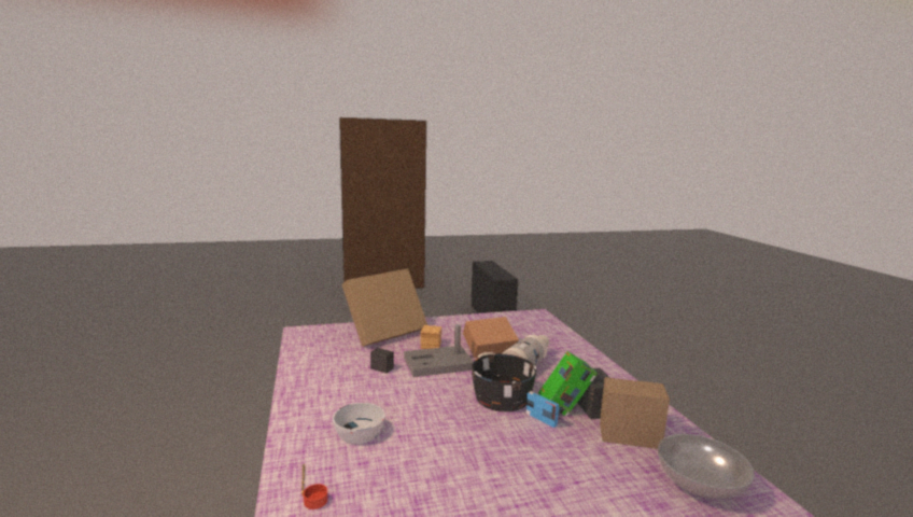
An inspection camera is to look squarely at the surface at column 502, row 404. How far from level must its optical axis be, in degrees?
~13°.
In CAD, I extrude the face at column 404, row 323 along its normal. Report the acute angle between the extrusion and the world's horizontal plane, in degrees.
~34°.
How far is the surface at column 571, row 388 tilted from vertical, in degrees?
~0°.
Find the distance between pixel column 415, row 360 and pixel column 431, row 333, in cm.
~8.4 centimeters.
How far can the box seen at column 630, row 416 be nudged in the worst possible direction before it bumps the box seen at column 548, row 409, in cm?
~6.9 centimeters.
